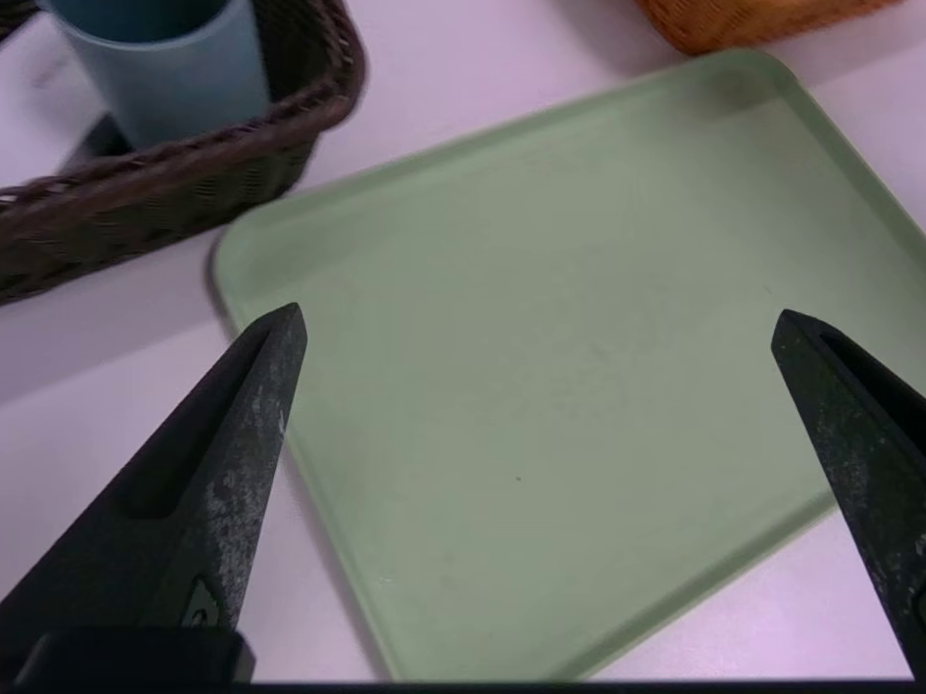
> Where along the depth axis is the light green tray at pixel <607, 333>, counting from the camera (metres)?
about 0.336 m
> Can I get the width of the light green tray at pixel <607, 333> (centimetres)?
about 27.5 cm
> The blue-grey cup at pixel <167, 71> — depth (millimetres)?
about 232 mm
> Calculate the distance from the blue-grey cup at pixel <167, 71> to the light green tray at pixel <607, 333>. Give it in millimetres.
about 230 mm
